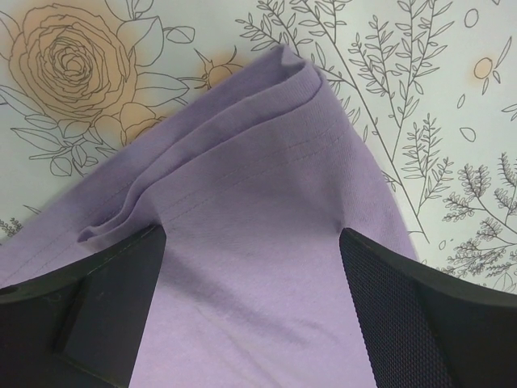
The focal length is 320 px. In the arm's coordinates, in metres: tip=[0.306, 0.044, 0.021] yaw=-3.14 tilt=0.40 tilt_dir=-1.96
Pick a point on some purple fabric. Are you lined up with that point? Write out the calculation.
Purple fabric: at (254, 178)
Where the gripper would land: (247, 228)
Offset right in the image ≈ 0.003 m
Offset up in the image ≈ 0.027 m
Image right, in the arm's axes = (cos(yaw), sin(yaw)) = (cos(-3.14), sin(-3.14)) = (-1.000, -0.002)
Image up, in the arm's axes = (-sin(yaw), cos(yaw)) = (0.002, -1.000)
Move = offset right · image right + offset up · image up = 0.003 · (-1.000, -0.002) + 0.027 · (0.002, -1.000) = (-0.003, -0.027) m
Target = tip + move = (0.306, 0.044) + (-0.003, -0.027) = (0.303, 0.017) m
Distance to move = √((-0.003)² + (-0.027)²) = 0.027 m
Lined up (within 0.02 m)? 0.027 ≥ 0.02, so no
